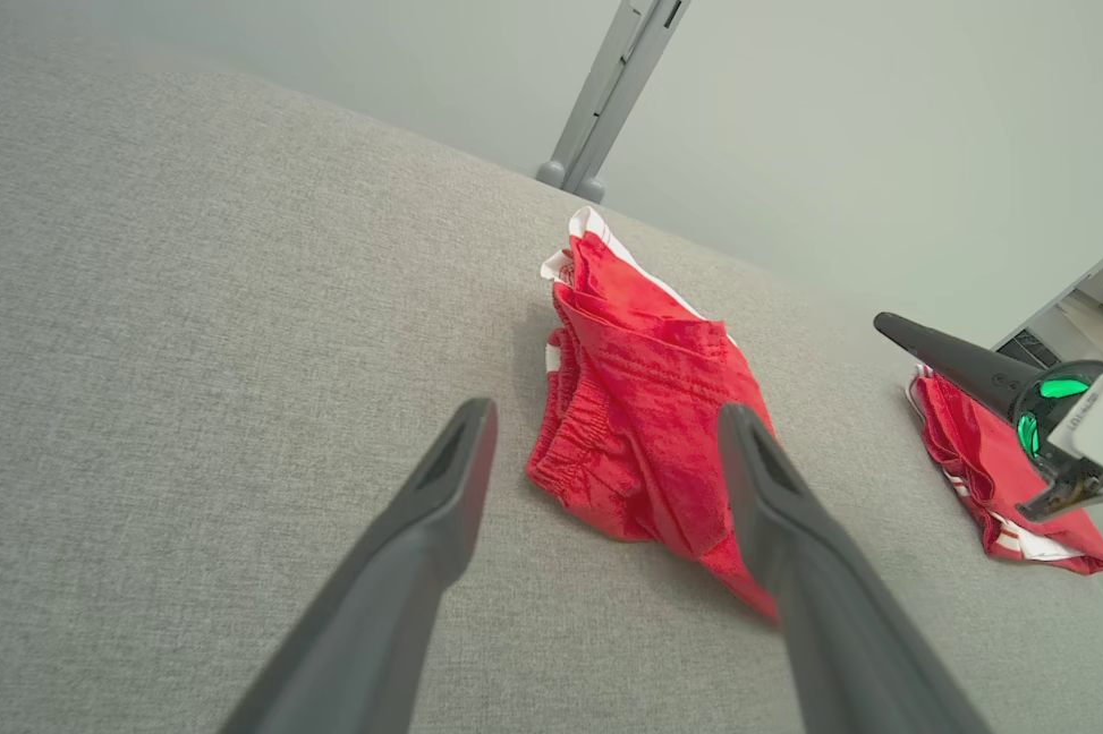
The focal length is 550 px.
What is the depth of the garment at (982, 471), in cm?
46.1
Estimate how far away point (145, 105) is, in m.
0.30
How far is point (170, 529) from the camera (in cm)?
18.1
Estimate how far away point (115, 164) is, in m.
0.26
